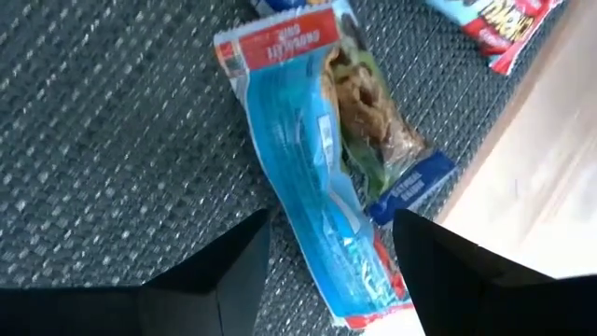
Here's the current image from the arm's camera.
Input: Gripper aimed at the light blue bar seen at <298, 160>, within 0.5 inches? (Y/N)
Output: N.
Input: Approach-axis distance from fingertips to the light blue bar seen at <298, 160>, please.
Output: 0.5 centimeters.
